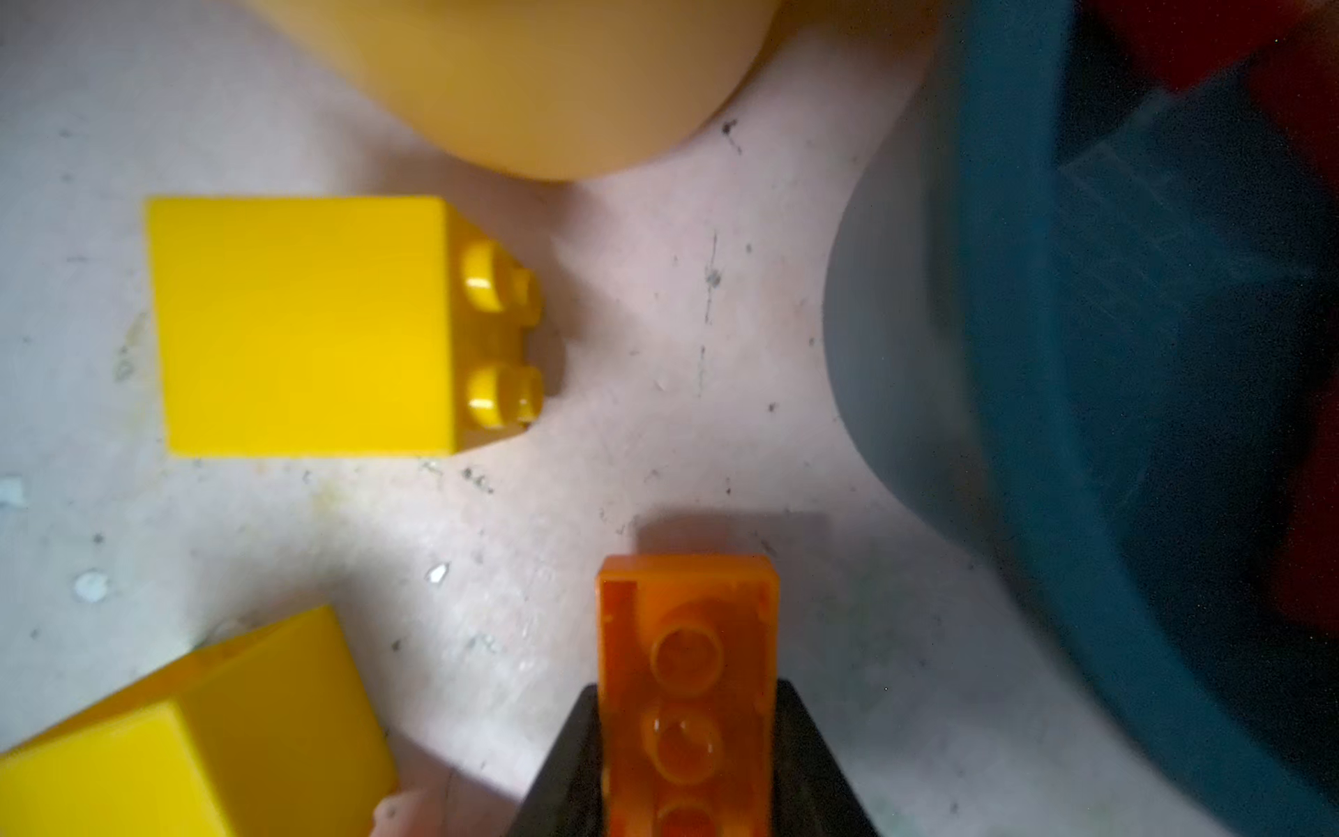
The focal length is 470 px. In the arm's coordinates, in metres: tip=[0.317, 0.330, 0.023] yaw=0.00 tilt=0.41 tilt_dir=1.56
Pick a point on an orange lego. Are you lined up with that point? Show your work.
Orange lego: pixel (689, 637)
Where the gripper would land: (675, 704)
Offset right in the picture ≈ 0.002 m
Offset up in the picture ≈ 0.019 m
Picture right, in the arm's axes = (cos(yaw), sin(yaw)) = (cos(0.00), sin(0.00)) = (1.000, 0.000)
Picture up, in the arm's axes = (-sin(yaw), cos(yaw)) = (0.000, 1.000)
Move = offset right × picture right + offset up × picture up = 0.002 × (1.000, 0.000) + 0.019 × (0.000, 1.000) = (0.002, 0.019) m
New position = tip + move = (0.317, 0.330) + (0.002, 0.019) = (0.319, 0.349) m
Length of the move = √(0.002² + 0.019²) = 0.019 m
Lined up (within 0.02 m)? 0.019 < 0.02, so yes
